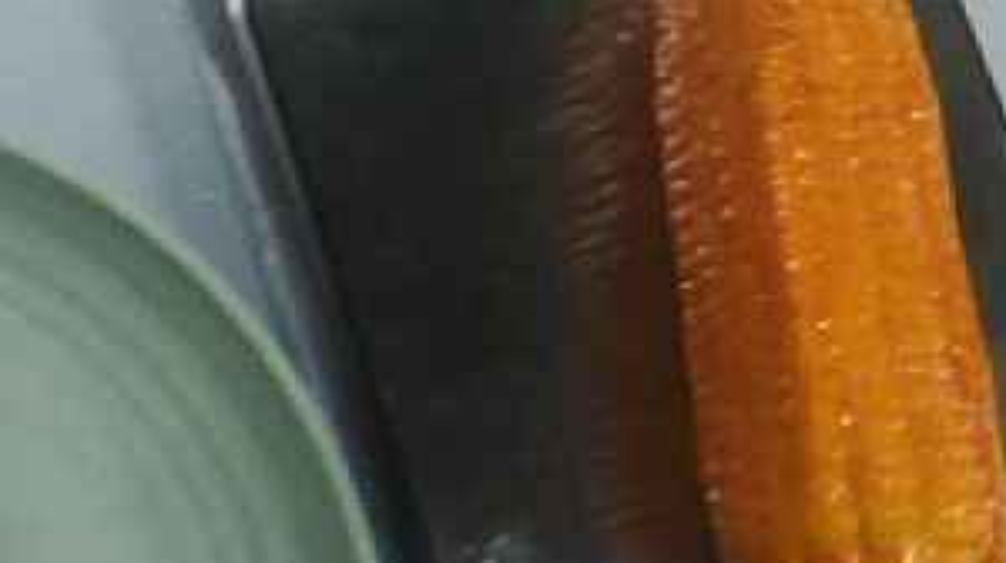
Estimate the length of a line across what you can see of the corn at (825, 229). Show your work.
Physical size ≈ 4.3 cm
Endpoints: (676, 254), (954, 208)
Size in the image = √((954 − 676)² + (254 − 208)²) = 282 px
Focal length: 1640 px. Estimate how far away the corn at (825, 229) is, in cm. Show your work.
Depth = focal length × physical size ÷ size in the image = 1640 × 4.3 ÷ 282 = 25.0 cm
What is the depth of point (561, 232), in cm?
28.1
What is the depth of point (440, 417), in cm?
26.7
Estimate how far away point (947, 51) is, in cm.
30.9
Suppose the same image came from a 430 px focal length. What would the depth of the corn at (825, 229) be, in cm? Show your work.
Depth = focal length × physical size ÷ size in the image = 430 × 4.3 ÷ 282 = 6.6 cm
